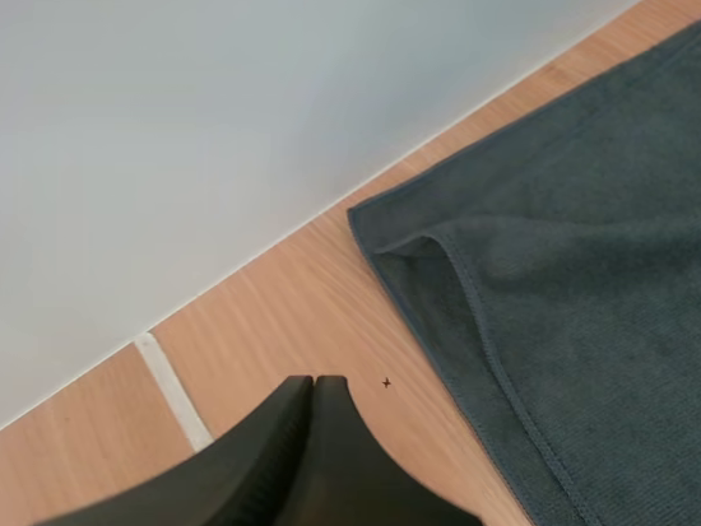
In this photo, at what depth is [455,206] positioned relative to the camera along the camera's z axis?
30.9cm

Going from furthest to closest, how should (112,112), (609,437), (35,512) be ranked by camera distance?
(35,512) > (609,437) > (112,112)

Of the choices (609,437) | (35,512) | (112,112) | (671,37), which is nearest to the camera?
(112,112)

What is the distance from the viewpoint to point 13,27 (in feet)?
0.493

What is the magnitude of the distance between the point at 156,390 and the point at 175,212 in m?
0.112

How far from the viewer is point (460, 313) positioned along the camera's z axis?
0.925ft

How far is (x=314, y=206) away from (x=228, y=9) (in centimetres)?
15.0

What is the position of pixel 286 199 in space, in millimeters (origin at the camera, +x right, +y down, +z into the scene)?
(-38, -38, 297)

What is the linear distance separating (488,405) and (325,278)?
0.121 m

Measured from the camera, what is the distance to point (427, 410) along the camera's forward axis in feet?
0.873

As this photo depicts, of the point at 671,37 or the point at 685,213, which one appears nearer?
the point at 685,213

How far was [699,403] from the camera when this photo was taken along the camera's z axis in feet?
0.802

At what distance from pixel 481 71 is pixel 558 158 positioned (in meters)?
0.075

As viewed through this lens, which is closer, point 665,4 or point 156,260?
point 156,260

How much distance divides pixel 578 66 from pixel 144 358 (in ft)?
1.152

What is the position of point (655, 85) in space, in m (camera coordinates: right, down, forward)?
(0.209, -0.122, 0.332)

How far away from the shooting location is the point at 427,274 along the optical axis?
0.295m

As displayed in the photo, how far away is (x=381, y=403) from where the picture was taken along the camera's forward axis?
0.271 metres

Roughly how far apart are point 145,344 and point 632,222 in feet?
0.994

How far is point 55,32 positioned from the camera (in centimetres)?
15.7

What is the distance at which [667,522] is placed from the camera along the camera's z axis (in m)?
0.224

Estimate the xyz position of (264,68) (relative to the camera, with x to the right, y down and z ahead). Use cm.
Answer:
(-3.7, -8.4, 21.5)
